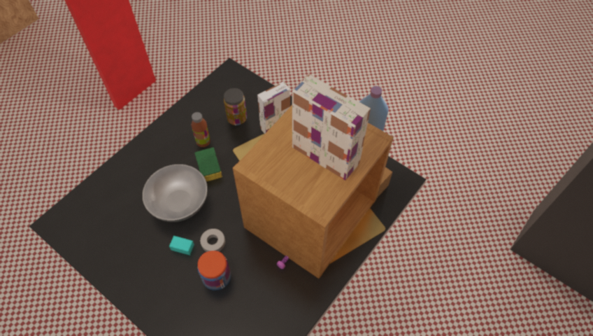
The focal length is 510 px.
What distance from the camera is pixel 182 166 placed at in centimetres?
151.2

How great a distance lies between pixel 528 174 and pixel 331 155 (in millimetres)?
1882

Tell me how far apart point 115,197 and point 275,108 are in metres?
0.551

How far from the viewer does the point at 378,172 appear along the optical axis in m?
1.370

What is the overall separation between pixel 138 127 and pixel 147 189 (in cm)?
140.9

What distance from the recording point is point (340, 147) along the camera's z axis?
1.087m

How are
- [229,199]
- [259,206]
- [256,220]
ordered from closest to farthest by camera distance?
[259,206], [256,220], [229,199]

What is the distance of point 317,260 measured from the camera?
4.234ft

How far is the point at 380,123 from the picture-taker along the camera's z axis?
139.9 centimetres

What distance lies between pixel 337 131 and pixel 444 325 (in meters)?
1.509

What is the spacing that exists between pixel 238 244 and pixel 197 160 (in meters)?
0.296

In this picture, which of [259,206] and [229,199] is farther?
[229,199]

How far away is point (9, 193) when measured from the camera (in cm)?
256.9

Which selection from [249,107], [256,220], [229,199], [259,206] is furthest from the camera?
[249,107]

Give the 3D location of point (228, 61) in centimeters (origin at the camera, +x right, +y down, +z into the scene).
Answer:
(-24.4, -38.2, 181.8)

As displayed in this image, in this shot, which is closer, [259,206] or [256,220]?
[259,206]

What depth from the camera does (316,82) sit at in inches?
41.86

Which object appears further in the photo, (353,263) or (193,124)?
(193,124)

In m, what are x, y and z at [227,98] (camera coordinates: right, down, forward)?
(-0.214, -0.216, 1.575)

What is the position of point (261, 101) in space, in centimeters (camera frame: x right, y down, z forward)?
(-10.5, -19.9, 151.3)

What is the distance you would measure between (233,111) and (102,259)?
58.2 centimetres

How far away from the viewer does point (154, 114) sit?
2842 mm

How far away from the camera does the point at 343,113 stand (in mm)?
1021
